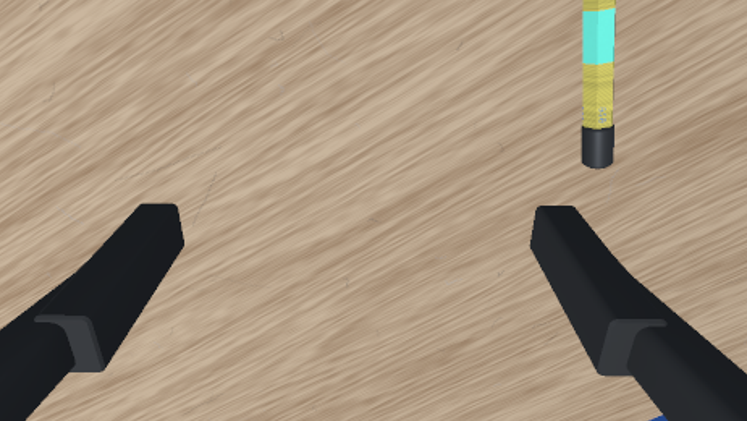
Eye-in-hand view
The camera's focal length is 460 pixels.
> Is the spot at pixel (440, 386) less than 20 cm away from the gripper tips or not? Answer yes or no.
Yes
